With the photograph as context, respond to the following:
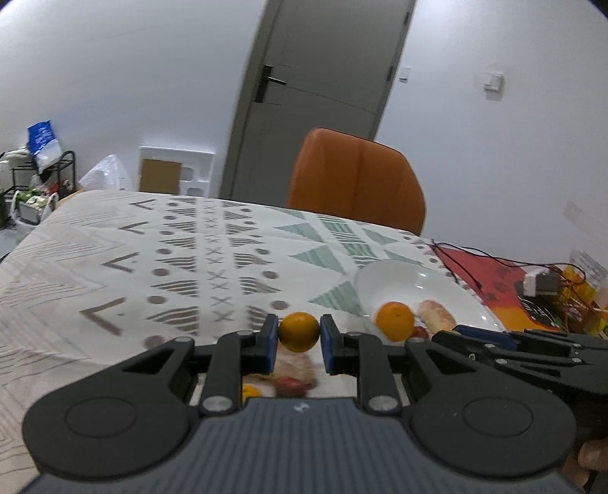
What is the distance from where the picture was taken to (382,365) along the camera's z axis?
0.079 m

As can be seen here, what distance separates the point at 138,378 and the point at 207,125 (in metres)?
1.640

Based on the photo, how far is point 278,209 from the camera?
517 mm

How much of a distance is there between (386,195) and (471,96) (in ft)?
2.329

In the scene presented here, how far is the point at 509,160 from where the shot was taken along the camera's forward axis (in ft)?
2.615

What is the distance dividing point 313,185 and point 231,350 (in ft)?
2.106

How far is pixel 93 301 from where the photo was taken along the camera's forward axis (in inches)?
8.15

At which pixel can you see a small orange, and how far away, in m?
(299, 331), 0.134 m

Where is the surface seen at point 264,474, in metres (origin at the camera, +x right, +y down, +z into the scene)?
(-0.007, 0.039, 0.039)

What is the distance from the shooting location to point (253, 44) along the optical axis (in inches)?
48.54

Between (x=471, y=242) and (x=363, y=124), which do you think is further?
(x=363, y=124)

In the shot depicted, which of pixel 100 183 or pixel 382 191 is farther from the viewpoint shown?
pixel 100 183

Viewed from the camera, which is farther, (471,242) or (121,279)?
(471,242)

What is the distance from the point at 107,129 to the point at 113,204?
1.372m

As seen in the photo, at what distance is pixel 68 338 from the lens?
0.166 metres

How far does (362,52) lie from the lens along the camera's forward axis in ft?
4.511

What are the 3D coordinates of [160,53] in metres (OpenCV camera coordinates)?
(-0.773, -1.102, 1.120)

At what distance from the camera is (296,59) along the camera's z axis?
1335mm

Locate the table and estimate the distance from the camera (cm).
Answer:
[114, 243], 29.2 cm
